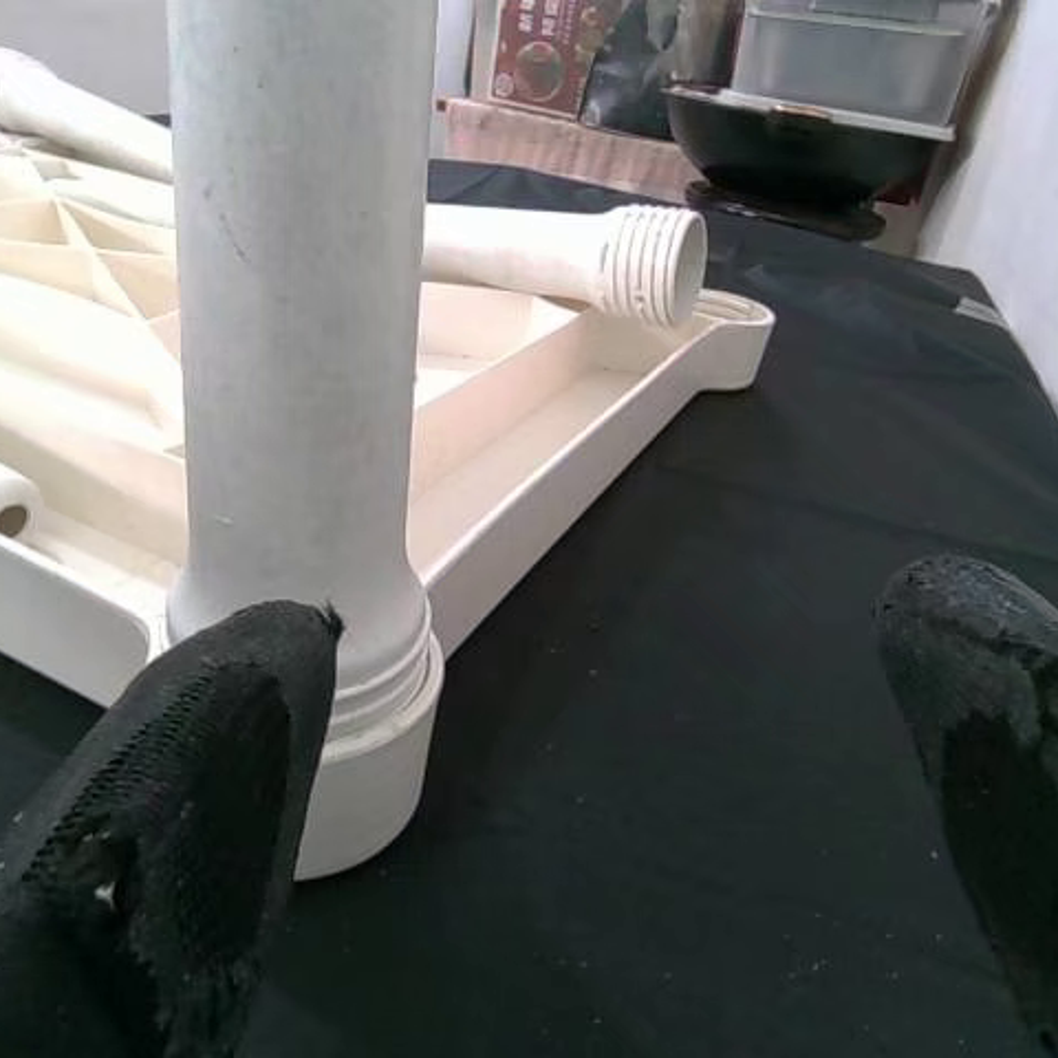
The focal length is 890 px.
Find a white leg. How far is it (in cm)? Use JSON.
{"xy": [300, 100], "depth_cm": 11.3}
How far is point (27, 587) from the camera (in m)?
0.189
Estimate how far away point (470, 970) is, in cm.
16.1
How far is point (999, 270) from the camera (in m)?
0.665
